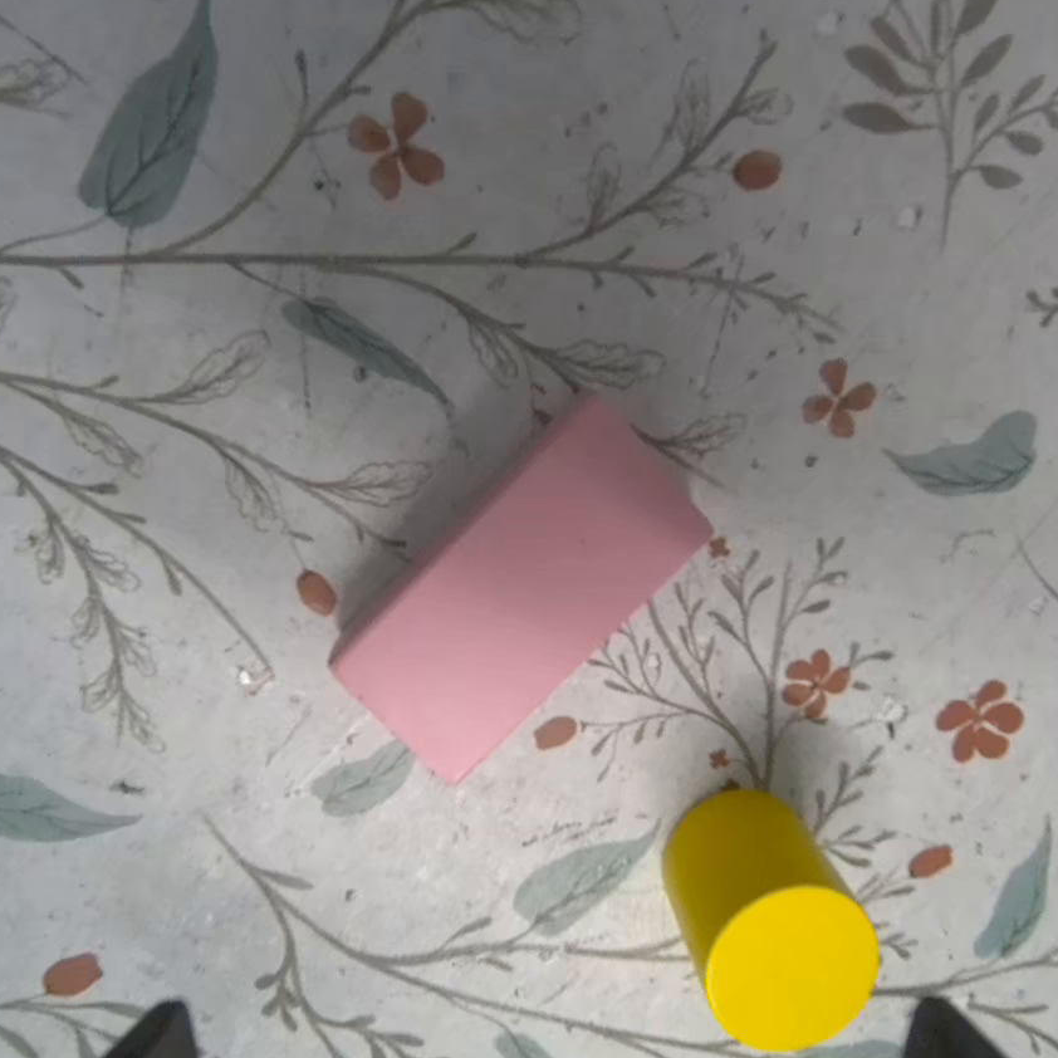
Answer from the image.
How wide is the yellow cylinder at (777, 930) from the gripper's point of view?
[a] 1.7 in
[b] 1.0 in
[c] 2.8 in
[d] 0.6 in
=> [b]
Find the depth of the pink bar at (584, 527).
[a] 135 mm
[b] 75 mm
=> [a]
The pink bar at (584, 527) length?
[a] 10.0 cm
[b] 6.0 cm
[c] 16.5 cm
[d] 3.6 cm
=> [b]
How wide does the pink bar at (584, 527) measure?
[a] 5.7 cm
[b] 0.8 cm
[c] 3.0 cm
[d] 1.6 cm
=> [c]
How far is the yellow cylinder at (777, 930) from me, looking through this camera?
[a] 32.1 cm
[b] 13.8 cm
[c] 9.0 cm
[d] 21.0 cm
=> [b]
